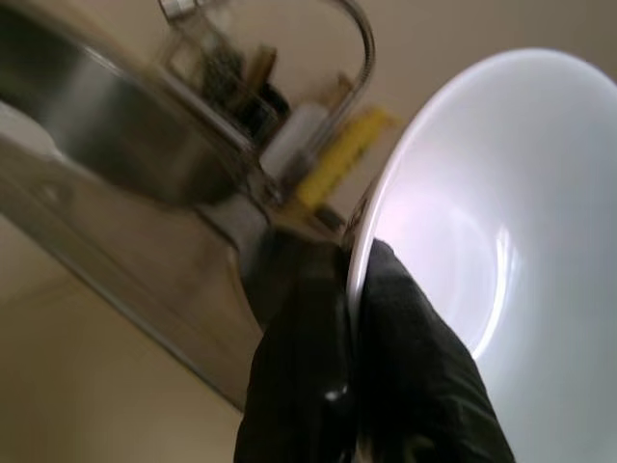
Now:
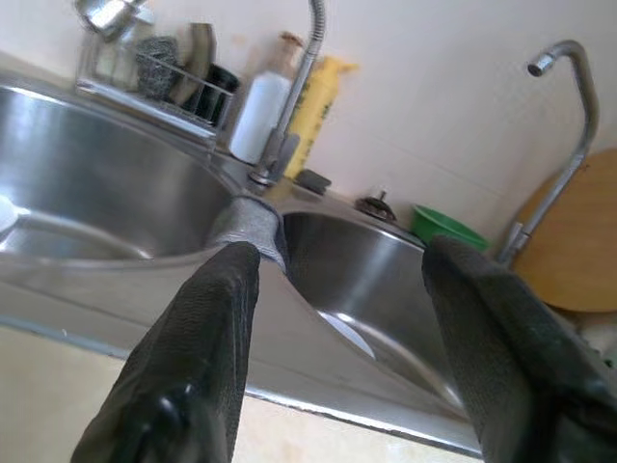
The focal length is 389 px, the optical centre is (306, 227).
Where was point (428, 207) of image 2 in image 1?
hidden
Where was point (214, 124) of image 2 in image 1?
[252, 134]
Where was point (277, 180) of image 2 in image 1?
[289, 198]
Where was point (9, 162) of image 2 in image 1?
[69, 110]
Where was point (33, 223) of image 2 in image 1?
[67, 166]
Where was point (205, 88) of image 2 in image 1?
[254, 100]
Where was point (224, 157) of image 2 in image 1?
[251, 166]
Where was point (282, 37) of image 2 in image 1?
[338, 77]
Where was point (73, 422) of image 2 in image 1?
out of view
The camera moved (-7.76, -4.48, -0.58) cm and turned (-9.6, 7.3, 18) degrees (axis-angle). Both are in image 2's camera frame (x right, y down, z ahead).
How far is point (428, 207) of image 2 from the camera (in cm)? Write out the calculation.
Same point in image 1: hidden, so can't triangulate
Depth by eye ~ 70.6 cm
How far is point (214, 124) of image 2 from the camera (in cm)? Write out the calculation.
Same point in image 1: (252, 134)
Lens distortion: small
Without the rotation = (252, 134) rotated by (9.6, -7.3, -18) degrees = (157, 90)
Disparity in x = 157 - 214 = -57 px
Pixels from centre = 157 - 306 = -149 px
Depth = (focal length * move right - pixels from centre * move ahead) / disparity = (389 * (-7.76) - (-149) * (-0.58)) / (-57) = (-3018.64 - 86.42) / (-57) = -3105.06 / (-57) = 54.5 cm
